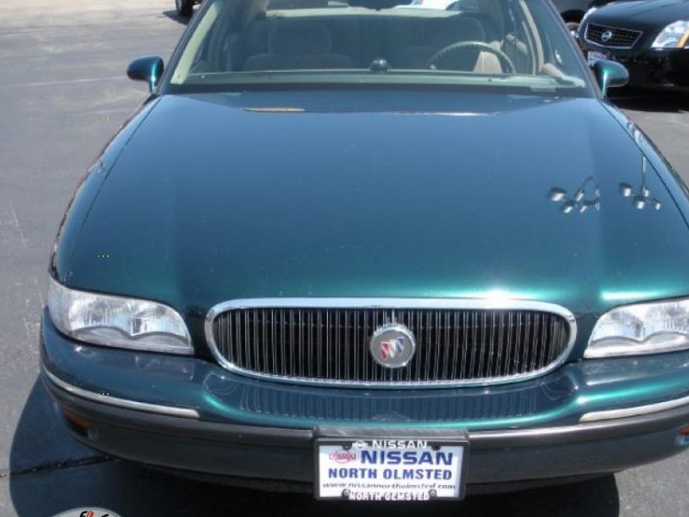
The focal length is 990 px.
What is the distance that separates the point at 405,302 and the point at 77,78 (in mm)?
9391

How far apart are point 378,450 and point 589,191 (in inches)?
41.9

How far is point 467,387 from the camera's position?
8.33 feet

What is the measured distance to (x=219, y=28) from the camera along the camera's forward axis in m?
4.31

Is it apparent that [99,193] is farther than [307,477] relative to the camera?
Yes

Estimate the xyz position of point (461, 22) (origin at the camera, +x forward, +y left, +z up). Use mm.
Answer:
(4263, -506, 1019)

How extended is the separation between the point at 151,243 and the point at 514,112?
60.4 inches

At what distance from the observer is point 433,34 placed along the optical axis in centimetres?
420

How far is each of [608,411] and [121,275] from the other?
4.31ft

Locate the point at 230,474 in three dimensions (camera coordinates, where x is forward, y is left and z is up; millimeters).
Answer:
(2535, 294, -555)

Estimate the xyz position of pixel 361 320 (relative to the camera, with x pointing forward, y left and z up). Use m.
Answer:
(2.50, -0.04, -0.16)

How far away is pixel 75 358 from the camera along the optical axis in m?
2.63

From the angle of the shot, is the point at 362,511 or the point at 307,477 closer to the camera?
the point at 307,477

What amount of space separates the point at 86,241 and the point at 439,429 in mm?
1119

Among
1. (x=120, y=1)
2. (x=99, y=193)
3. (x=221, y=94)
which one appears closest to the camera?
(x=99, y=193)

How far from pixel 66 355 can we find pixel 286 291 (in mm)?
636

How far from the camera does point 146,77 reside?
4539mm

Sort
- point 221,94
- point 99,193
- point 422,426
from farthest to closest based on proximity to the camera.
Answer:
point 221,94, point 99,193, point 422,426

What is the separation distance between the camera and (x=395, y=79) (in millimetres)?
3934

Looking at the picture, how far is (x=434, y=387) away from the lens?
8.32 ft

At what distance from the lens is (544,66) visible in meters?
4.11

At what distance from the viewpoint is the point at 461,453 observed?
95.3 inches

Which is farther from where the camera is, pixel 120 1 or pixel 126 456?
pixel 120 1
